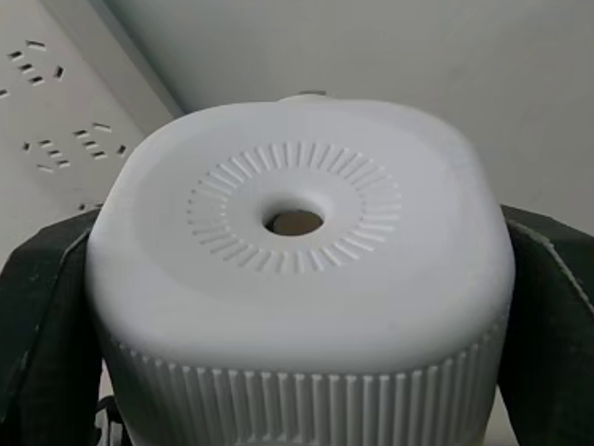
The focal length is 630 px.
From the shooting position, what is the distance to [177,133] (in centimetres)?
10.2

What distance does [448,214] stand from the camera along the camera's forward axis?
0.273 feet

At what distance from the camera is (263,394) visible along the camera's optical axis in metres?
0.072

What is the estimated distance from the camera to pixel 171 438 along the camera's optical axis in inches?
3.16

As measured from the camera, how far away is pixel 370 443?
2.95 inches

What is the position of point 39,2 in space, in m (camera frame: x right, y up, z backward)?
(-0.091, 0.078, -0.209)

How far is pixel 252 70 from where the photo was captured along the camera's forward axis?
0.801 feet

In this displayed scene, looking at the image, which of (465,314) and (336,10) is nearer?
(465,314)

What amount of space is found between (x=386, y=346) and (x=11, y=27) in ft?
0.684

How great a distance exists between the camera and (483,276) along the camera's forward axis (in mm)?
75

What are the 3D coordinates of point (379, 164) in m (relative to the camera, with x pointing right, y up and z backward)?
(0.012, 0.009, -0.094)

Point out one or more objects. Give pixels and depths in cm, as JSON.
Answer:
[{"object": "mosquito repellent heater", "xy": [300, 316], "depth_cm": 7.1}]

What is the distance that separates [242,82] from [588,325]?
19.8 cm

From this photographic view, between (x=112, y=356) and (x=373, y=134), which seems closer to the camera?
(x=112, y=356)

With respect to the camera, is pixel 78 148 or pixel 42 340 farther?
pixel 78 148

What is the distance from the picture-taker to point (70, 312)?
76mm
